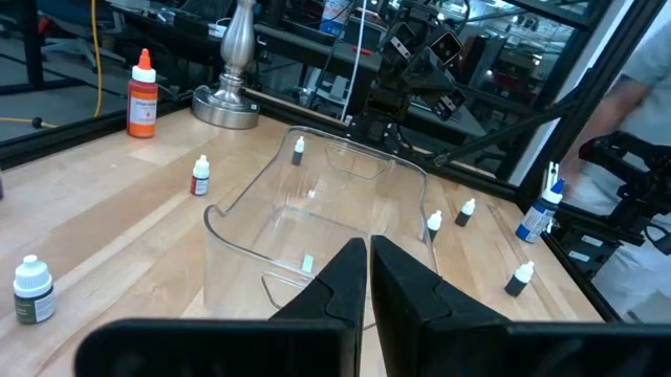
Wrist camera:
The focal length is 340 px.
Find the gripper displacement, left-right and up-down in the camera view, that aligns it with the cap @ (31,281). 20 cm to the left, 7 cm down.
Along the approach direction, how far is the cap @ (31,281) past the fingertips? About 8 cm.
